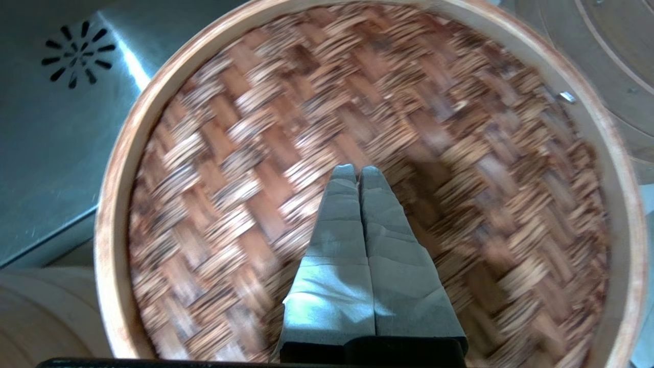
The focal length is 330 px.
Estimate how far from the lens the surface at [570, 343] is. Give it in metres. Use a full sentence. The camera is separated from the surface at [570, 343] by 0.167 m.
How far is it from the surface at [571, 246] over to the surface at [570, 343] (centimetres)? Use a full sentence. The segment joining the surface at [571, 246] and the surface at [570, 343] has a length of 4.9 cm.
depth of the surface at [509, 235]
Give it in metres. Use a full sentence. The z-distance from the camera to the surface at [509, 235] is 0.172 m.
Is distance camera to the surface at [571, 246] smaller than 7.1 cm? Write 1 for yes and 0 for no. 0
